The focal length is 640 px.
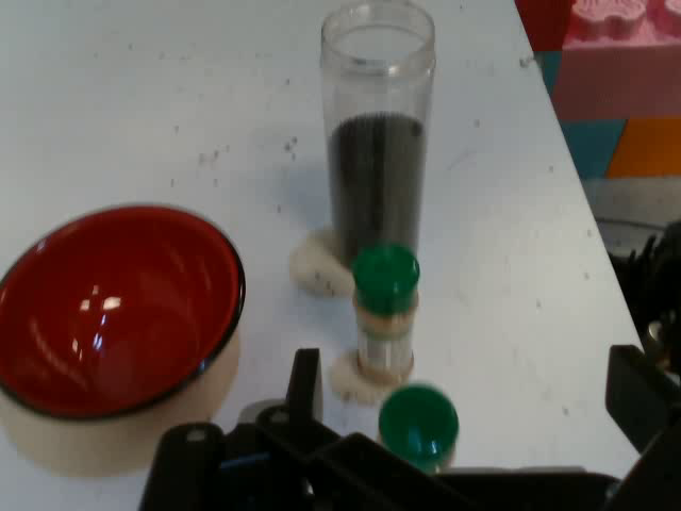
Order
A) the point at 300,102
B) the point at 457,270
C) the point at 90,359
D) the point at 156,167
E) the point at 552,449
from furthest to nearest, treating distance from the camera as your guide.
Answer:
the point at 300,102 → the point at 156,167 → the point at 457,270 → the point at 90,359 → the point at 552,449

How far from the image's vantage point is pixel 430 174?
1.735ft

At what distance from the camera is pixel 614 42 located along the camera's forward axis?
3.428ft

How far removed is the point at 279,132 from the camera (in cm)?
56.8

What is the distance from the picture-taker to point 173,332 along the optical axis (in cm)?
44.1

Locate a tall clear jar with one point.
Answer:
[378, 180]

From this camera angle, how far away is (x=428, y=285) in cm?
45.9

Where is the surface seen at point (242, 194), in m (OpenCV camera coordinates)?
(-0.080, -0.050, 0.524)

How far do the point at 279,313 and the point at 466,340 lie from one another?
130 millimetres

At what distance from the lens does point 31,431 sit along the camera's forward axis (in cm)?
40.2

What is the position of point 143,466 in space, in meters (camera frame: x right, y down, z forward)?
(-0.117, 0.126, 0.386)

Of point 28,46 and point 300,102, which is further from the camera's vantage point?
point 28,46

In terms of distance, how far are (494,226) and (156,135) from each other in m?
0.303

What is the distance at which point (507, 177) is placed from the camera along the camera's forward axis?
52.1 centimetres

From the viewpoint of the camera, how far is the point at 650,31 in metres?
1.052

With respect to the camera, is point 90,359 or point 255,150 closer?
point 90,359

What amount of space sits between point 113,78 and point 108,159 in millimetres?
114

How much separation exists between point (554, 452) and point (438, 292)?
0.130 metres

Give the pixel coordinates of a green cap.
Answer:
(417,424)
